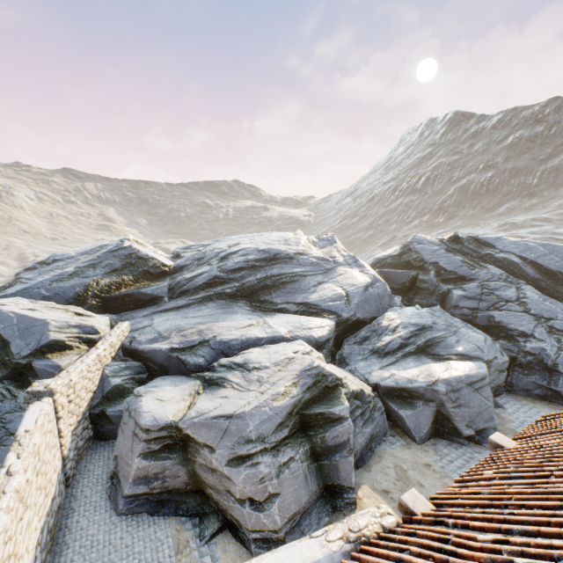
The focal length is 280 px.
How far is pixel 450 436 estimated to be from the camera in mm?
10414

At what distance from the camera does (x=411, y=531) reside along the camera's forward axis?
4074 mm

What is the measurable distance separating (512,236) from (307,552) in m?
50.1

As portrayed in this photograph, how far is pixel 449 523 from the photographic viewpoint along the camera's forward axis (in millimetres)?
3906

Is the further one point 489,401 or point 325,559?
point 489,401

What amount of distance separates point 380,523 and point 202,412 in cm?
505

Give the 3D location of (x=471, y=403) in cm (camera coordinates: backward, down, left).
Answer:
(-1048, 454, -706)

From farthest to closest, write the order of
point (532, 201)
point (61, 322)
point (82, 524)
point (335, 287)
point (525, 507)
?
point (532, 201) → point (335, 287) → point (61, 322) → point (82, 524) → point (525, 507)

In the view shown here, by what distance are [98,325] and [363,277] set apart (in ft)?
45.2

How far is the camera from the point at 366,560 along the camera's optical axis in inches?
151

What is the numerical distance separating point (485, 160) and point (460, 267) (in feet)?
267

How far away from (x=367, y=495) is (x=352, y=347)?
22.0 ft

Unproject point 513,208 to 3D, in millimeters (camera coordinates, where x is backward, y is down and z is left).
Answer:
(-64750, -16693, -53318)

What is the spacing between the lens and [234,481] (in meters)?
6.50

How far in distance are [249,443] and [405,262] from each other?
18499 mm

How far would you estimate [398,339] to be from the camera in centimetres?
1327

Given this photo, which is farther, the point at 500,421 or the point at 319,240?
the point at 319,240

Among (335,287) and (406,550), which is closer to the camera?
(406,550)

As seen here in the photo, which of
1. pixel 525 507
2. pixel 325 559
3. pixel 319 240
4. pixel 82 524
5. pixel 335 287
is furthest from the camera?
pixel 319 240

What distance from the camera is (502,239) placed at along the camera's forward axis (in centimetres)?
1909

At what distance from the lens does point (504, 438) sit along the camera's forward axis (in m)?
6.22

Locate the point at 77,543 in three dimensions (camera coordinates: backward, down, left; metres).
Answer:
(-6.91, 6.42, 5.00)

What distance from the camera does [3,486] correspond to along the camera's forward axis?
5160 mm
